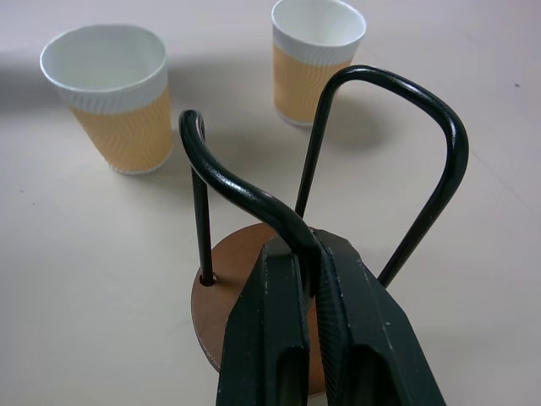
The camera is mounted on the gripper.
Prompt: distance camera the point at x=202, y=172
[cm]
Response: 7.9

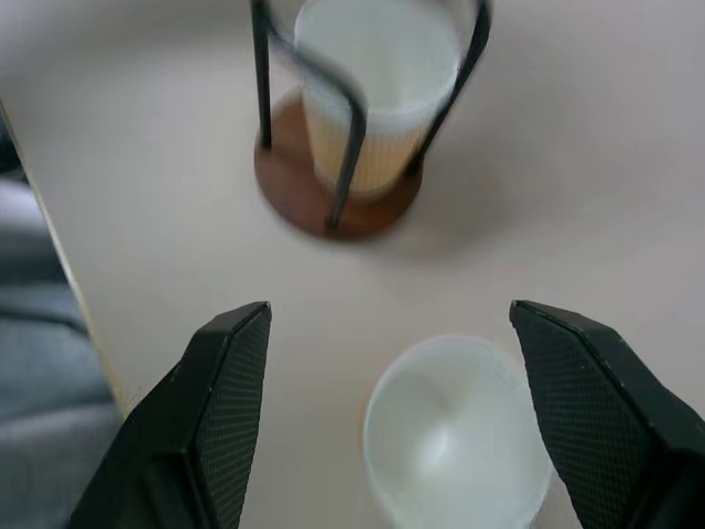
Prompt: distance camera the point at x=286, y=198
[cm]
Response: 25.7

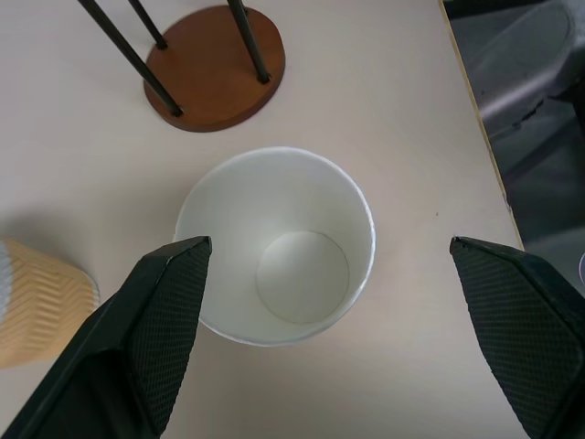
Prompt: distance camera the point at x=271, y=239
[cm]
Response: 21.9

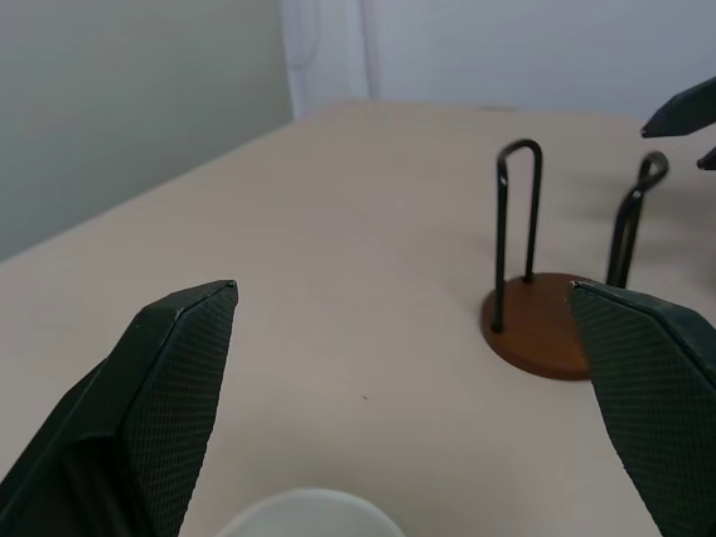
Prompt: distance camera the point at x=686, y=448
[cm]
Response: 6.9

